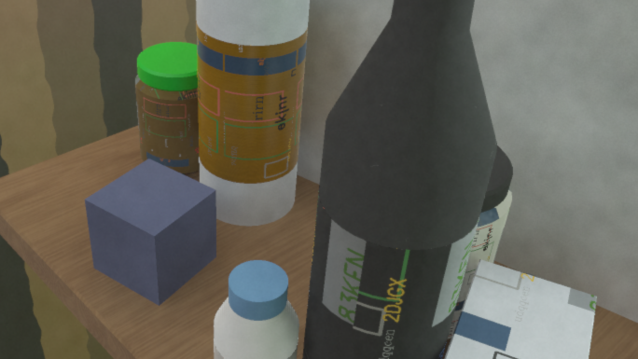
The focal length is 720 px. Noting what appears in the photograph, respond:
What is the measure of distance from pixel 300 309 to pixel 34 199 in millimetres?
232

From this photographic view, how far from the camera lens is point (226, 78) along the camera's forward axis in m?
0.481

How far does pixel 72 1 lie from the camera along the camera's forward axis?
29.88 inches

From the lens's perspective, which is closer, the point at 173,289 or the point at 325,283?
the point at 325,283

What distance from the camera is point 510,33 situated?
0.453m

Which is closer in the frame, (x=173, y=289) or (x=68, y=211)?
(x=173, y=289)

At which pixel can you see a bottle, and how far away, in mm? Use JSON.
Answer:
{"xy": [256, 340], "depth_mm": 360}

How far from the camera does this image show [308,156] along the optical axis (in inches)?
23.38

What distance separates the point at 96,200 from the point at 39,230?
90mm

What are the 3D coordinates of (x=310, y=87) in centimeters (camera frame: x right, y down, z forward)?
(-0.7, -7.1, 55.9)

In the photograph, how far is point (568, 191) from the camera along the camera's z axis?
48.3cm

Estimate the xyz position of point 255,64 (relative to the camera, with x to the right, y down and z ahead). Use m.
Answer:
(-0.042, -0.075, 0.472)

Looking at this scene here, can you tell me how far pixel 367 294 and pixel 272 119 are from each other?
20.1 cm

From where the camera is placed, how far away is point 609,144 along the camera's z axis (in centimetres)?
45.2

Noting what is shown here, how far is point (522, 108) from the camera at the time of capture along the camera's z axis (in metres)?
0.472

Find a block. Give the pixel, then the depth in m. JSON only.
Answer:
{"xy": [152, 229], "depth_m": 0.447}

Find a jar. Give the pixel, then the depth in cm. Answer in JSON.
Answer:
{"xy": [169, 105], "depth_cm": 55.1}

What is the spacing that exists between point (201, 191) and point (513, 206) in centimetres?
21.6

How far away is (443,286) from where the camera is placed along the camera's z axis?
1.098 ft
